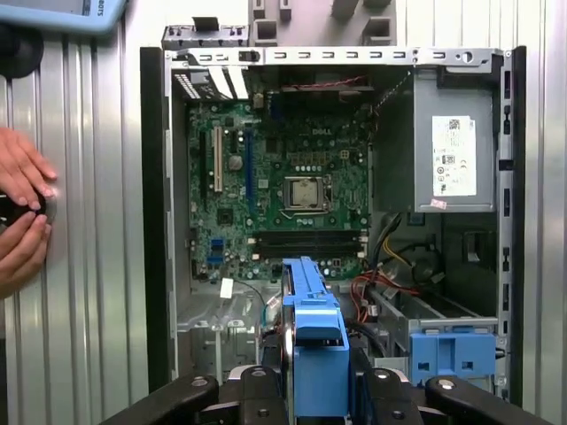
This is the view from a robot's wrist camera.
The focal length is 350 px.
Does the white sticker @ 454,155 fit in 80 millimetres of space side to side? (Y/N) Y
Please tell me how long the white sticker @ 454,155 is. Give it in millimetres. ~78 millimetres
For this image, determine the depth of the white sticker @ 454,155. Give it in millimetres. ~341 millimetres
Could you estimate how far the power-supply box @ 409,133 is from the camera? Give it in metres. ~0.353 metres
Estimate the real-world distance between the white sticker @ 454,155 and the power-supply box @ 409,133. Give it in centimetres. ~4.8 centimetres
